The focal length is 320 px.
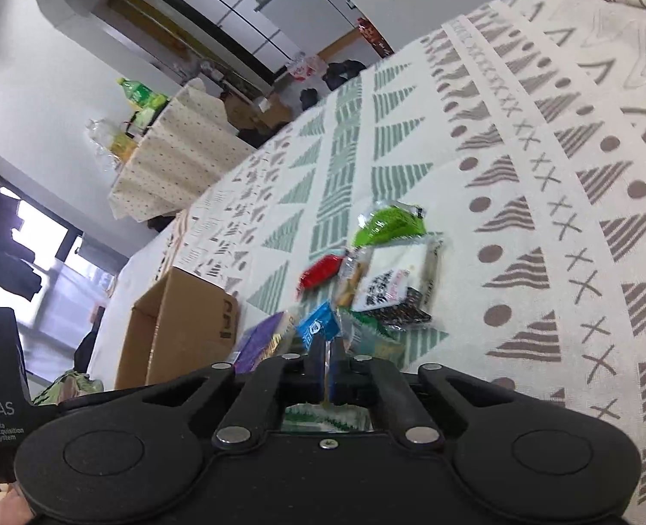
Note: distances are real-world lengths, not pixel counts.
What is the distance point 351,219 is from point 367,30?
5.509 feet

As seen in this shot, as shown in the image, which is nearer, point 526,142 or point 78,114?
point 526,142

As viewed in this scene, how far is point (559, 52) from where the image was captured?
0.205 metres

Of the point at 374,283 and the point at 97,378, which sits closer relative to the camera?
the point at 374,283

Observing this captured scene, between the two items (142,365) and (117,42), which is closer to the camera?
(142,365)

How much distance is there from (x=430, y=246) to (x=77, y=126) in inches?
87.56

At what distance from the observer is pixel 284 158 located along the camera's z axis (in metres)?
0.554

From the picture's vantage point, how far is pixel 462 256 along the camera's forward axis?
0.698 feet

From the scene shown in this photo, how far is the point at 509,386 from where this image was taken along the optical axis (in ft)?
0.479

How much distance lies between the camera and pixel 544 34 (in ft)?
0.740

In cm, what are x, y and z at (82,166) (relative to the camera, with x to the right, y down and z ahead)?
(-146.2, -58.2, 148.4)

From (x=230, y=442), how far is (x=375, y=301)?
16.4 centimetres

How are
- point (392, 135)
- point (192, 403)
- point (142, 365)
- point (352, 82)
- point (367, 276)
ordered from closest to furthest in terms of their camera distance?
point (192, 403)
point (367, 276)
point (392, 135)
point (142, 365)
point (352, 82)

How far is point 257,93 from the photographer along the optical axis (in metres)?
3.100

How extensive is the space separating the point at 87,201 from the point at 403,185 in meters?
1.905

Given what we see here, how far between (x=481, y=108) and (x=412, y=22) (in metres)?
1.281

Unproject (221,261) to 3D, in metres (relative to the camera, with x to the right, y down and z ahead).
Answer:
(-0.169, -0.002, 0.516)

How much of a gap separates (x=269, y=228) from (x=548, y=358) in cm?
37.4

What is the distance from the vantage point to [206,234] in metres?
0.679

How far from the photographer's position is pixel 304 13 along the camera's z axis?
2.011 m

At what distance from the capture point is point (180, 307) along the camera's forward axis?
1.033ft

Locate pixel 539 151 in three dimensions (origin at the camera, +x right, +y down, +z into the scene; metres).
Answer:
(0.169, -0.087, 0.198)

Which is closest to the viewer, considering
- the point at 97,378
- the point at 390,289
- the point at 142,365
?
the point at 390,289
